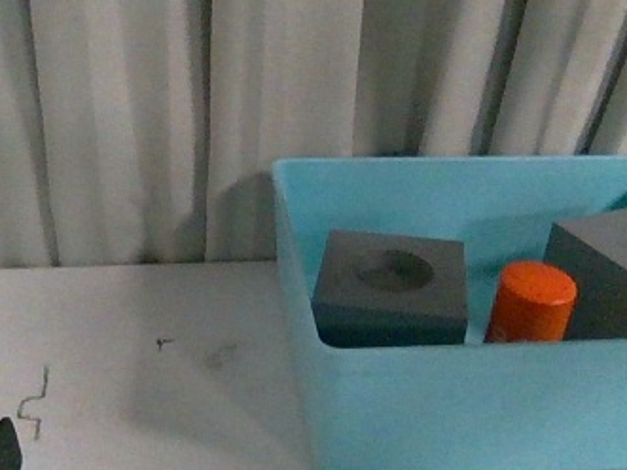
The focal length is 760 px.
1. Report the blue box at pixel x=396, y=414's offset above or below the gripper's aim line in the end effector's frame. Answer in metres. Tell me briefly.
You'd move 0.197 metres down.
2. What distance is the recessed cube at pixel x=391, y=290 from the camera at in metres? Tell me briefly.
Roughly 0.468 metres from the viewpoint.
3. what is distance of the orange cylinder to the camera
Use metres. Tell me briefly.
I'd estimate 0.450 metres.
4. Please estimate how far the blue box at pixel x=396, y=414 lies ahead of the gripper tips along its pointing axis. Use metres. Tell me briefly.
0.230 metres or so.
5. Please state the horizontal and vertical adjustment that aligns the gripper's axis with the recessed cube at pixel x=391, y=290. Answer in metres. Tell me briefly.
Move the gripper 0.084 metres right and 0.176 metres down.
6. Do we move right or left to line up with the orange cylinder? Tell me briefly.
The orange cylinder? right.
